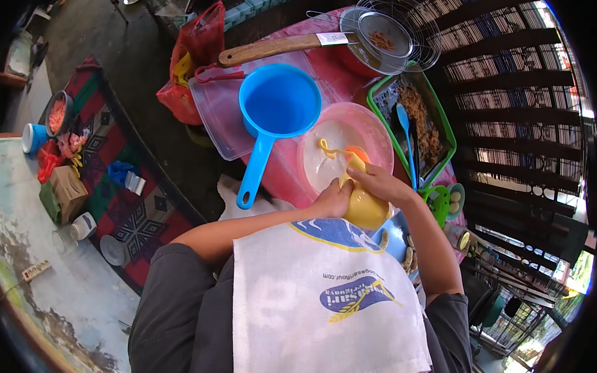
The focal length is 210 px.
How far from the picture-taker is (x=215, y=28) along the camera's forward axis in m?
0.393

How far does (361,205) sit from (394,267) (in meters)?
0.138

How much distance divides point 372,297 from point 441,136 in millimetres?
683

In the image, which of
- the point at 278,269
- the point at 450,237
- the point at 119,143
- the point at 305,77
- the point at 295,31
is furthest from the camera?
the point at 119,143

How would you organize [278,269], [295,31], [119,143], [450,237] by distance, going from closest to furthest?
[278,269], [295,31], [450,237], [119,143]

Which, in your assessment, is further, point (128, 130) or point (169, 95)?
point (128, 130)

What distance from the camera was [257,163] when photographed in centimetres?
30.9

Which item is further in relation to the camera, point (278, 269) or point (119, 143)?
point (119, 143)

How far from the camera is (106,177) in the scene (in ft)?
2.809

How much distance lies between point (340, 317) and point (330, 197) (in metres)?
0.200

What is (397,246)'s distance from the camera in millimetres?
584

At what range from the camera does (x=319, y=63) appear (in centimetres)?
46.6

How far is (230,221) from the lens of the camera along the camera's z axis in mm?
291

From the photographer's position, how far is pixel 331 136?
48.5cm

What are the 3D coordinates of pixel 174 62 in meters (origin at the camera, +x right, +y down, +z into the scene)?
(-0.324, -0.331, 0.401)

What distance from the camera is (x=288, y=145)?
464 mm

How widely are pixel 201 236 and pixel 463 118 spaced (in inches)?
60.76

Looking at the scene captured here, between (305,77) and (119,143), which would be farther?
(119,143)

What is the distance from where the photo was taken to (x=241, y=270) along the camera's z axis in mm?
173

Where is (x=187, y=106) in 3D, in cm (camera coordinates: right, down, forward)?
(-27.3, -20.0, 43.1)

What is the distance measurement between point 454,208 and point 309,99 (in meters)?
0.680

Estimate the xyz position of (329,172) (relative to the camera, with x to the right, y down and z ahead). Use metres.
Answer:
(0.076, -0.034, 0.497)

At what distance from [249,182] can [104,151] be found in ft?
4.069
